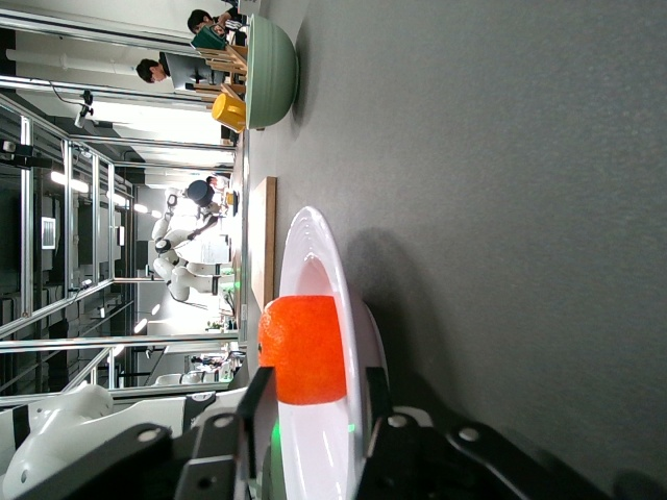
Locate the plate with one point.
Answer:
[324,259]

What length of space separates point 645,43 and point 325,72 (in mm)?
305

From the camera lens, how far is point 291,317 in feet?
0.663

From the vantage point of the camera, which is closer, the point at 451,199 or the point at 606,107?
the point at 606,107

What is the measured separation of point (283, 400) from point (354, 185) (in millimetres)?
145

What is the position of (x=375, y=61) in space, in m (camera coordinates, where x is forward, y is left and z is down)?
(0.239, -0.023, -0.113)

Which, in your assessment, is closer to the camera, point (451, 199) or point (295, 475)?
point (451, 199)

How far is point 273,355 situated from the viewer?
0.643 feet

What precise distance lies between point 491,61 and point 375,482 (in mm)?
132

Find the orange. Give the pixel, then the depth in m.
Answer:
(302, 348), 0.192 m

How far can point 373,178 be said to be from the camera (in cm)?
23.8

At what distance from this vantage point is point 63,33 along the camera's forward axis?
1.236 m

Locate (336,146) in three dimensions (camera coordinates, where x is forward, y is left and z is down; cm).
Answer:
(31.9, 0.1, -8.3)

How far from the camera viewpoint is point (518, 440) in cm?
11.9

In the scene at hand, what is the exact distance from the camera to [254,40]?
438 millimetres

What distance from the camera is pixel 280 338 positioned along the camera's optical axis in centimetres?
19.6

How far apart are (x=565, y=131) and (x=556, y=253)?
0.032 meters

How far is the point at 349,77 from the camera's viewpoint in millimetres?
289

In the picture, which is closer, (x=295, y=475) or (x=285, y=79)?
(x=295, y=475)
